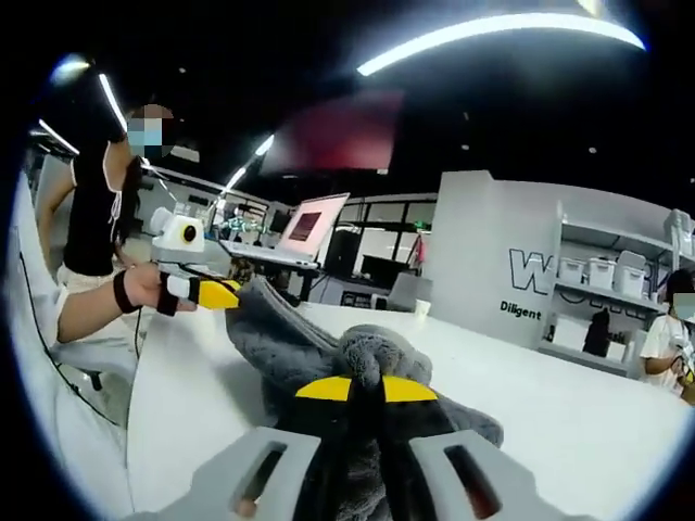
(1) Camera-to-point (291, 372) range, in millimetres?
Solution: 161 mm.
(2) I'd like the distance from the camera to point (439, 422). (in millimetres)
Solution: 64 mm.
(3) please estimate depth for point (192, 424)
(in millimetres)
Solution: 112 mm.
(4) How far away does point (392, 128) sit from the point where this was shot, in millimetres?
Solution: 573 mm.
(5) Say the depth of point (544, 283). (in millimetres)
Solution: 1938 mm.
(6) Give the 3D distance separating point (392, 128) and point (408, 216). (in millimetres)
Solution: 3697 mm.
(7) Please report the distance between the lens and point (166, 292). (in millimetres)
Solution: 221 mm.
